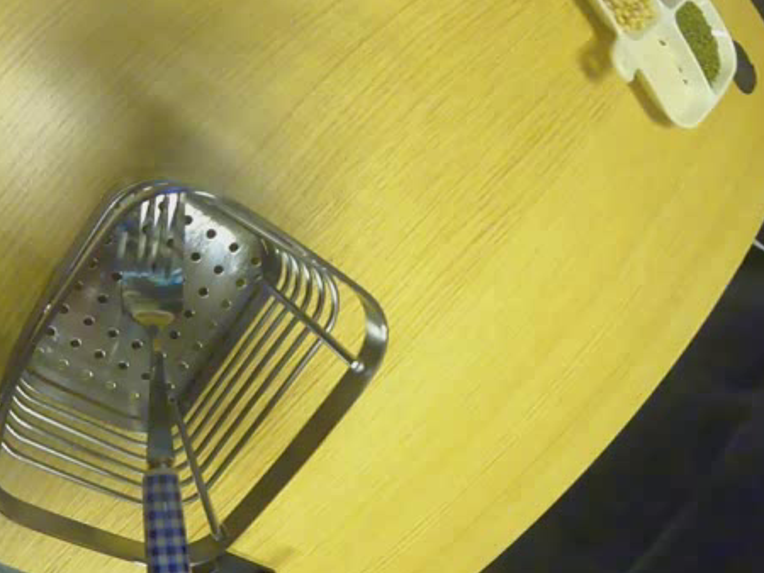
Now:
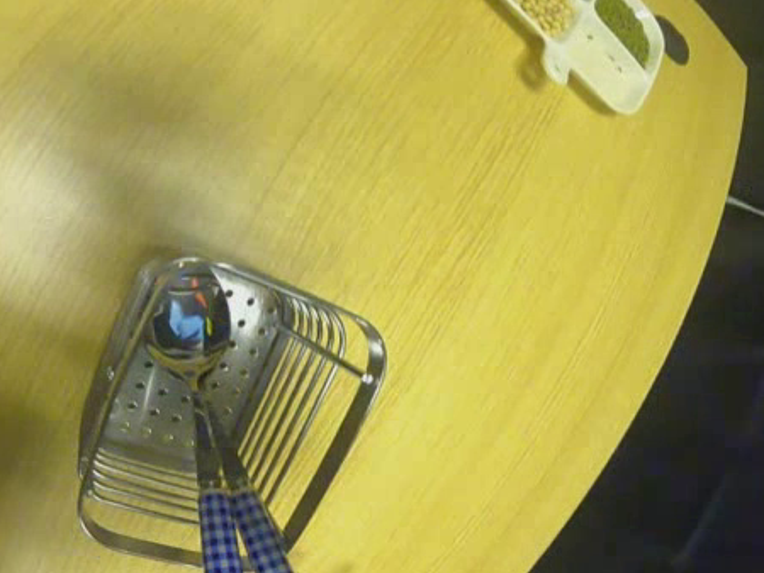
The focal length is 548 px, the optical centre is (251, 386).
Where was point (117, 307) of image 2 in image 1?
[77, 231]
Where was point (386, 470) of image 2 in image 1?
[342, 454]
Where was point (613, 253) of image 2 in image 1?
[633, 266]
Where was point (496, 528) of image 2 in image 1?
[446, 531]
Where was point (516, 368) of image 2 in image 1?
[506, 368]
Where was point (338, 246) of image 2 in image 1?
[343, 200]
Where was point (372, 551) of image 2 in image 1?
[318, 538]
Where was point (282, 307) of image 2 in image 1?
[269, 260]
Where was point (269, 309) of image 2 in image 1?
[252, 259]
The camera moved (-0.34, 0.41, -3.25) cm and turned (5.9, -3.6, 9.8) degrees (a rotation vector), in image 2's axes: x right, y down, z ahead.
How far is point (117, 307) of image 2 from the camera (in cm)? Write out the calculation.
Match in image 1: (77, 231)
Lens distortion: too large to triangulate
Depth by eye ≈ 23.3 cm
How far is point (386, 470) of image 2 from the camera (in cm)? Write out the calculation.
Match in image 1: (342, 454)
Lens distortion: too large to triangulate
Depth by eye ≈ 30.4 cm
